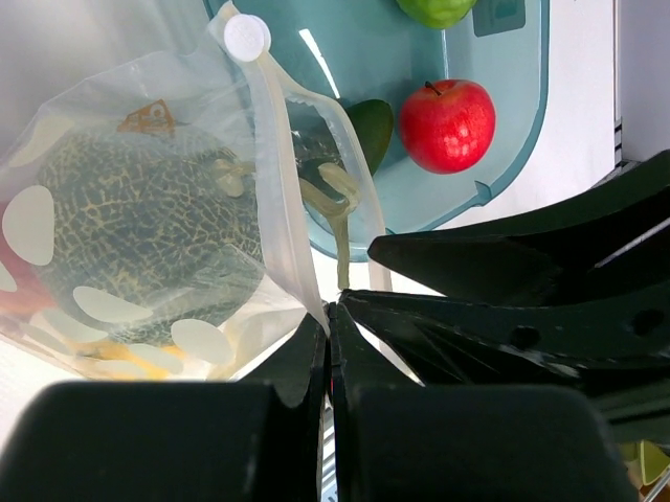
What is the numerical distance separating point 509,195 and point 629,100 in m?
0.246

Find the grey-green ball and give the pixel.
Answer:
[147,230]

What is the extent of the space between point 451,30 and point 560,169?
26.0 centimetres

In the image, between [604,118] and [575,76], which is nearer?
[575,76]

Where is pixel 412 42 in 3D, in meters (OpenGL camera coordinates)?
(0.067, 0.187, -0.356)

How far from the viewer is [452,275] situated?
18.6 centimetres

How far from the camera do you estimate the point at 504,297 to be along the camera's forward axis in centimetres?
18.1

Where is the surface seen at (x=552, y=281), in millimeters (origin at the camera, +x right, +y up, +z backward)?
(87, -11, -164)

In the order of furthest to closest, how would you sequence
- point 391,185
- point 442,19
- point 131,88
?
point 391,185 → point 442,19 → point 131,88

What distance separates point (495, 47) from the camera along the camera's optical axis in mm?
349

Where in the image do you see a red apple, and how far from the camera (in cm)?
(448, 123), 32.3 cm

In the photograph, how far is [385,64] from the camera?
1.152ft

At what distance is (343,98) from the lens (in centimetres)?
34.4

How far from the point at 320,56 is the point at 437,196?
0.492 ft

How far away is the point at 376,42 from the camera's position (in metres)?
0.340

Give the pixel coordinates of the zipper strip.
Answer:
[274, 126]

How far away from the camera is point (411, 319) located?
151mm

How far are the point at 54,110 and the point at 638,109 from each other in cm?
68.1

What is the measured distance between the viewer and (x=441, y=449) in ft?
0.100

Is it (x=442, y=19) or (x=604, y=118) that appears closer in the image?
(x=442, y=19)
